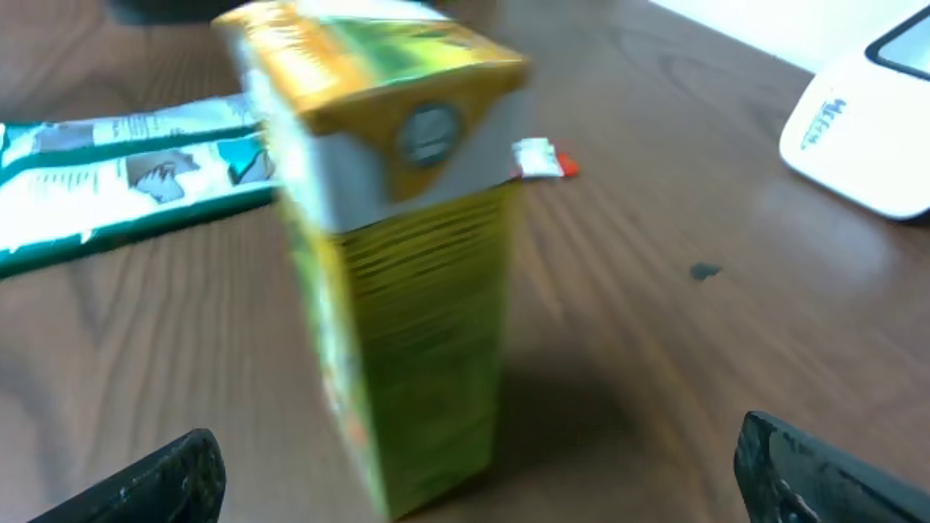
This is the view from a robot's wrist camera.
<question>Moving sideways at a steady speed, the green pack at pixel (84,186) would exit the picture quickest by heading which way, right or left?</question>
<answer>left</answer>
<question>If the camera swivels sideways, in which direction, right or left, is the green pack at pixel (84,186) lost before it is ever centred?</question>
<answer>right</answer>
